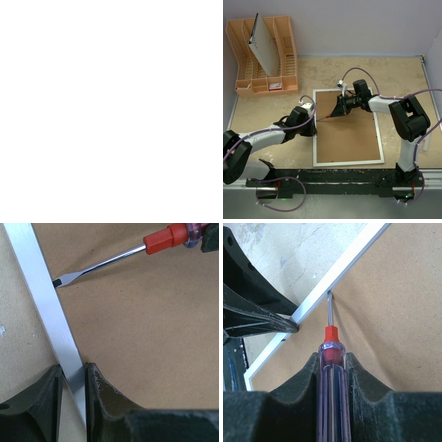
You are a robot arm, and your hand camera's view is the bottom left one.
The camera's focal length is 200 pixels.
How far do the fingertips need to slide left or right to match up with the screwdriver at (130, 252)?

4 cm right

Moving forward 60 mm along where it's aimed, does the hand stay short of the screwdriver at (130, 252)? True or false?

False

